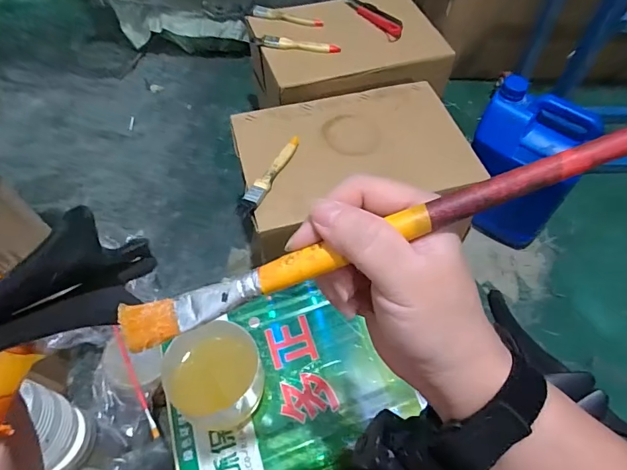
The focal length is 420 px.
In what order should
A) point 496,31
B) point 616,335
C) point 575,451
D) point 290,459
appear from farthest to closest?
point 496,31
point 616,335
point 290,459
point 575,451

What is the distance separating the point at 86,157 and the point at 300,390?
0.778 metres

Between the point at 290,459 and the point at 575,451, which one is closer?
the point at 575,451

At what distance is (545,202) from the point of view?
786 mm

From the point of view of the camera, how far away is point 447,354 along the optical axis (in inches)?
7.43

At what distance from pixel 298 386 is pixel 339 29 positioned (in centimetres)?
66.7

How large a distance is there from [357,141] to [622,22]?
1.485ft

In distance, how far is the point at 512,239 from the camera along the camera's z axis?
851 mm

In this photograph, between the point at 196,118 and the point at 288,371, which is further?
the point at 196,118

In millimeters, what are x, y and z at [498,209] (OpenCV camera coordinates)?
(390, -54, 866)

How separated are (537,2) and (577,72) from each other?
0.670 feet

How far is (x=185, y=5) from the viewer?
3.660ft

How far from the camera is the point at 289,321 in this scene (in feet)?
1.684

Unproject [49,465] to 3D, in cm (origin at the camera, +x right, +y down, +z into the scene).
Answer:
(-29.4, 25.8, 50.1)

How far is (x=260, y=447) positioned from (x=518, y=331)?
1.684ft

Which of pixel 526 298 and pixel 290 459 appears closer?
pixel 290 459

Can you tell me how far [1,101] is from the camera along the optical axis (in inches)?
40.86

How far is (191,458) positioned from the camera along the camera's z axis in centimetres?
44.2

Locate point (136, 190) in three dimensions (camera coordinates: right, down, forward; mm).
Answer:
(-370, -94, 927)

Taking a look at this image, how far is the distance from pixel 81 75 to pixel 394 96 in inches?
33.31

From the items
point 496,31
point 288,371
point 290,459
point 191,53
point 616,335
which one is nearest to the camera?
point 290,459

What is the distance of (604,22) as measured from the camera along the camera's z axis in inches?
25.60

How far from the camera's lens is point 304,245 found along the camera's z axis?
0.203 meters
